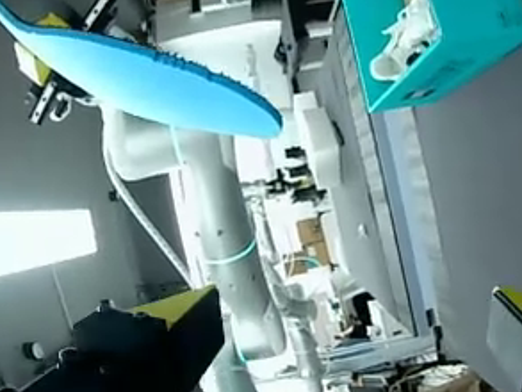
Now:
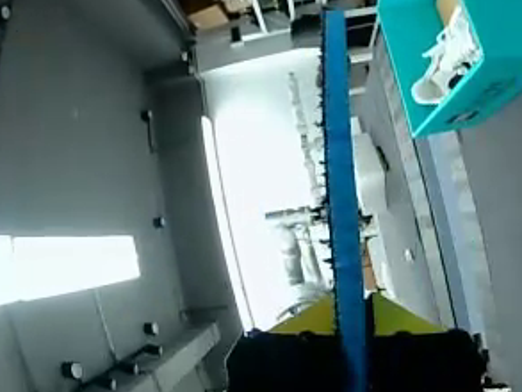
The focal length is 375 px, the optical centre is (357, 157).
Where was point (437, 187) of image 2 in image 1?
[391, 163]
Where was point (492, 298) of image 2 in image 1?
[443, 271]
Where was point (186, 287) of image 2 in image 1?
[142, 262]
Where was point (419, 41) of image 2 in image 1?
[380, 18]
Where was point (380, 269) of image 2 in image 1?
[333, 245]
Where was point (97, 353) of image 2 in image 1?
[56, 332]
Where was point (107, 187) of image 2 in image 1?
[64, 160]
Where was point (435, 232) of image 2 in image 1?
[388, 207]
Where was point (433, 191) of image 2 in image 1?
[387, 166]
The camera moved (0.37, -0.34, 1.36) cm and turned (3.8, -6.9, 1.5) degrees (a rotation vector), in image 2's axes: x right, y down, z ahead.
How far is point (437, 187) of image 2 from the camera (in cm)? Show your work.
Same point in image 1: (391, 163)
Lens distortion: small
Without the rotation = (391, 163) rotated by (-3.8, 6.9, -1.5) degrees = (438, 187)
Shift in x = 438 − 437 = 1 px, too small to triangulate
Depth by eye ≈ 127.5 cm
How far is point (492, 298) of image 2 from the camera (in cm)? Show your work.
Same point in image 1: (443, 271)
Lens distortion: too large to triangulate
Depth by eye ≈ 81.5 cm
